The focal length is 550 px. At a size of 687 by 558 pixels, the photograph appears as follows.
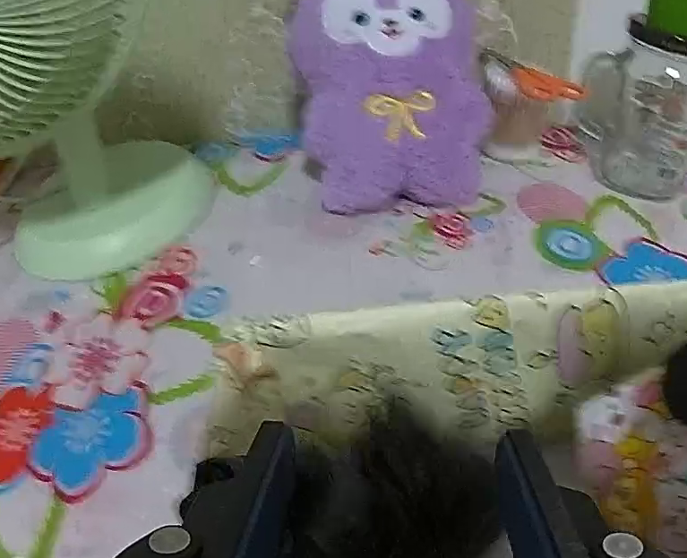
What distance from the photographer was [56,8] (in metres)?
0.220

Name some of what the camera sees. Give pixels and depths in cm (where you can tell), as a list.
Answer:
- crumpled black plastic bag [385,530]
- purple plush toy [388,81]: 35.3 cm
- glass mug jar [657,107]
- yellow cartoon-print fabric box [475,351]: 18.6 cm

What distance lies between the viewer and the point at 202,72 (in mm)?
459

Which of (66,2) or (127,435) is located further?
(127,435)

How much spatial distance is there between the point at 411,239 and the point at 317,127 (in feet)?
0.336

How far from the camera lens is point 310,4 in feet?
1.200

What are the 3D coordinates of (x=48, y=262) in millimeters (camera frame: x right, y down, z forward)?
(-216, -13, 363)

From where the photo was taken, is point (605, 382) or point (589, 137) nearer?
point (605, 382)

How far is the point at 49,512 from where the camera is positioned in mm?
227

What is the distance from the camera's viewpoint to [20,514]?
0.225m

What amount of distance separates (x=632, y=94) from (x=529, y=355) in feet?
0.915

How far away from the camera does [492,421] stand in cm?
20.9

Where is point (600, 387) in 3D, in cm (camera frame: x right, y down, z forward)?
(10.3, 4.3, 20.1)

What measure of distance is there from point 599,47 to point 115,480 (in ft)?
1.715

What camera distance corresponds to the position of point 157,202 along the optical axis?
1.275 feet

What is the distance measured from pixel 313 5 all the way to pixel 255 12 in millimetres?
88

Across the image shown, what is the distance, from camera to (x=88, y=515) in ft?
0.744

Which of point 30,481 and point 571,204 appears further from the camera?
point 571,204
